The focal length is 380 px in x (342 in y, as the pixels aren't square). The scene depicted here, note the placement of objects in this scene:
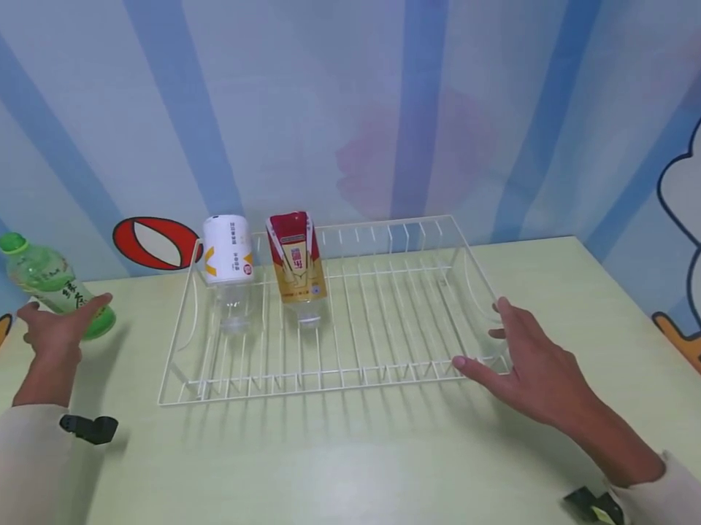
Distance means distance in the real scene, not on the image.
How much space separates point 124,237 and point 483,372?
1.832ft

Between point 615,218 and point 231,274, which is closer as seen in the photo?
point 231,274

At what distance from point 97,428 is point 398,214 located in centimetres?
52.0

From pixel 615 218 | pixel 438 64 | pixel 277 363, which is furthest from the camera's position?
pixel 615 218

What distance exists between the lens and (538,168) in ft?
1.990

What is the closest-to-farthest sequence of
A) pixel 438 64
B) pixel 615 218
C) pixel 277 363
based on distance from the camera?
pixel 438 64
pixel 277 363
pixel 615 218

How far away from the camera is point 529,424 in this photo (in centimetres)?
48.3

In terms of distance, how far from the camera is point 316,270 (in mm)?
511

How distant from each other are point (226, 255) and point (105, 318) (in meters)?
0.263

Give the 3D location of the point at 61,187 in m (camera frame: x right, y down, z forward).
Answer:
(-0.405, -0.117, 0.495)

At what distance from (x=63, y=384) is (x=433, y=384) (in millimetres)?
451

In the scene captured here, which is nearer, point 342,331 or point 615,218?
point 342,331

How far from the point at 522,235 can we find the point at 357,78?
448 millimetres

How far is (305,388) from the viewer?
0.512m

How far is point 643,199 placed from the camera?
22.83 inches

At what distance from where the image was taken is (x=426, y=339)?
0.565 meters

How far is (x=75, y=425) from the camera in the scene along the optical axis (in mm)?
377

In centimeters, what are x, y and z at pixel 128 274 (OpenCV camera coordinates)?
(-40.0, 2.3, 64.8)

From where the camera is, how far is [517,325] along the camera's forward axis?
43.1cm

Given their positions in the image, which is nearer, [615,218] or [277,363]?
[277,363]

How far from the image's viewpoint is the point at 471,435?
474 mm

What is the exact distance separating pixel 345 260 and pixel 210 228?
21.7 cm

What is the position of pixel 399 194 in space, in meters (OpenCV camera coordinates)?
(0.075, -0.117, 0.594)
